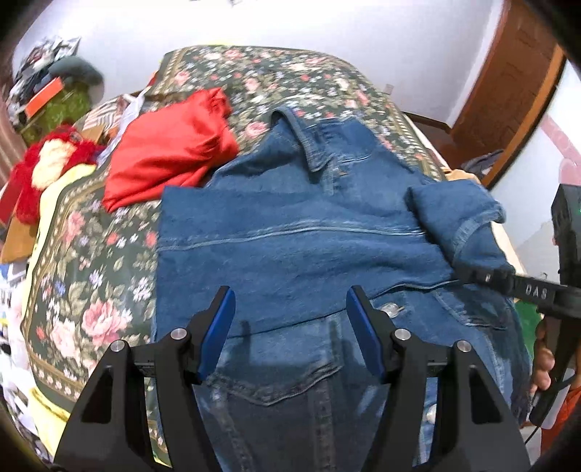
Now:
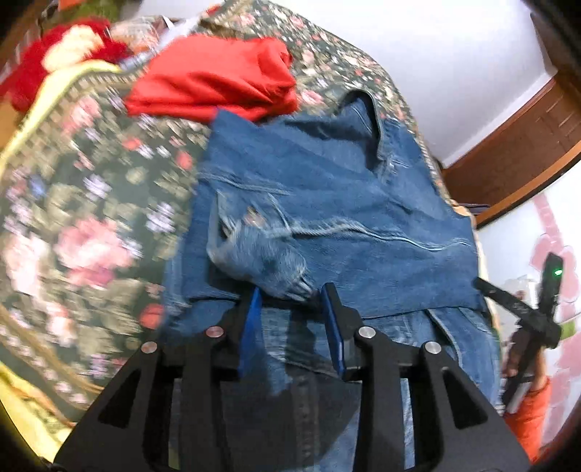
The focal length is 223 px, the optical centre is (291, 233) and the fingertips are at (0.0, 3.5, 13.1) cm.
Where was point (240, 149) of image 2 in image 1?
[183, 217]
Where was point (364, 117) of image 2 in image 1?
[287, 136]
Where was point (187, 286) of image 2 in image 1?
[157, 335]
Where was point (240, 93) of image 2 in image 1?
[180, 163]
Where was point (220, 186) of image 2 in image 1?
[170, 254]
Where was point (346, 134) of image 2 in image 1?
[277, 160]
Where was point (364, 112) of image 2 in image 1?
[285, 131]
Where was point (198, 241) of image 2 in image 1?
[160, 302]
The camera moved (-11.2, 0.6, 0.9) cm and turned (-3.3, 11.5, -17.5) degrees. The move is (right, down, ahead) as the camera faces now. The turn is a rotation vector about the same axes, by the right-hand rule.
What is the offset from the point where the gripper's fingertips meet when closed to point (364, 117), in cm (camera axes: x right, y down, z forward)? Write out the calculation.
In image 1: (287, 136)
Lens distortion: too large to triangulate
Depth by eye ≈ 24.9 cm
Right of the camera ≈ 9.5 cm
Down from the camera ≈ -15.1 cm
From the fingertips = (right, down, depth) − fingertips = (9.5, -15.1, 24.9) − (0.0, 3.5, 13.1) = (9.5, -18.6, 11.8) cm
Between the fingers? no
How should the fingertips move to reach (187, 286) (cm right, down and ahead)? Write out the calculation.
In image 1: (157, 335)
Lens distortion: too large to triangulate
Depth by eye ≈ 13.5 cm
Right of the camera ≈ -7.0 cm
Down from the camera ≈ 3.5 cm
From the fingertips = (right, down, depth) − fingertips = (-7.0, 3.5, 13.5) − (0.0, 3.5, 13.1) = (-7.0, 0.0, 0.4) cm
Between the fingers? no
